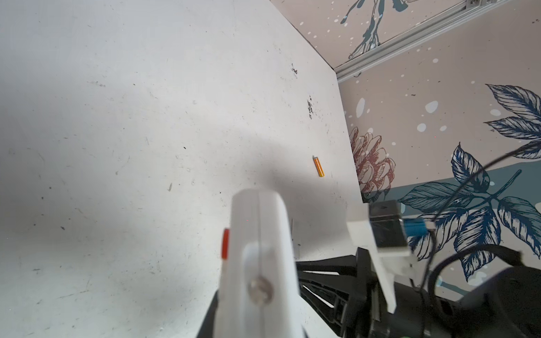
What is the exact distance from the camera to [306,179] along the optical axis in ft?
1.60

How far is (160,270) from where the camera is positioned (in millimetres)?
206

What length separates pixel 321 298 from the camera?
0.28m

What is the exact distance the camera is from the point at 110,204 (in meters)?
0.18

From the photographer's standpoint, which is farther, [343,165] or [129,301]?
[343,165]

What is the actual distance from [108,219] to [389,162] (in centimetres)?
80.0

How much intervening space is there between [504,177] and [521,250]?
161 mm

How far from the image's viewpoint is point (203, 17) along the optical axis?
0.33 meters

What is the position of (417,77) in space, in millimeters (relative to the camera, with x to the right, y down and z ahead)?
(450, -267, 772)

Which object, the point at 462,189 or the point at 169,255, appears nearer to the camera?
the point at 169,255

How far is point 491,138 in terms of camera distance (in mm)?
658

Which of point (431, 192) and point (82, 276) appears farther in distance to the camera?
point (431, 192)

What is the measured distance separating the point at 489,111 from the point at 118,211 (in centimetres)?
85.9

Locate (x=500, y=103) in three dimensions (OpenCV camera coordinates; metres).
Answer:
(0.582, -0.157, 0.656)

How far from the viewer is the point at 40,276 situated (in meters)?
0.14

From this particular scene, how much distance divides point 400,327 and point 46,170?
0.32m

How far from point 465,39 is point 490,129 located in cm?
25.1

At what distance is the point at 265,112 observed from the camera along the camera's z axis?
414 mm

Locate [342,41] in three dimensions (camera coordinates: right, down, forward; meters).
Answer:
(0.227, -0.384, 0.776)

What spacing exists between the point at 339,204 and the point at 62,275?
55.3 cm

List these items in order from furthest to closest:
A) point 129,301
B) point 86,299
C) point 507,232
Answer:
point 507,232, point 129,301, point 86,299

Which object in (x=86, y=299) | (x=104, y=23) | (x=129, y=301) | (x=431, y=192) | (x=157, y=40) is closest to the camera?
(x=86, y=299)

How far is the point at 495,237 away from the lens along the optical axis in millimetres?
640
